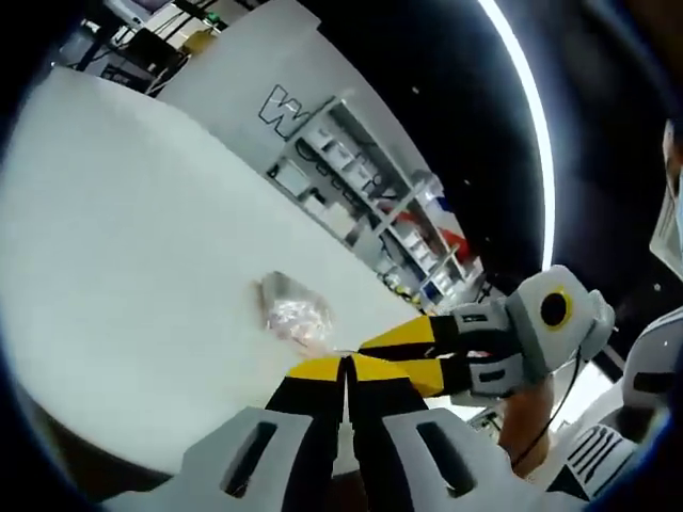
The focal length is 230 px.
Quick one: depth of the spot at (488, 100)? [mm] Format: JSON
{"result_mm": 1706}

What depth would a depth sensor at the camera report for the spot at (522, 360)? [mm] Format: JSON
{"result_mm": 116}

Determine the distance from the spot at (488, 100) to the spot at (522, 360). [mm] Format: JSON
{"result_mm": 2826}

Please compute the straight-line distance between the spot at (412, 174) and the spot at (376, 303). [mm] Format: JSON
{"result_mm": 3508}

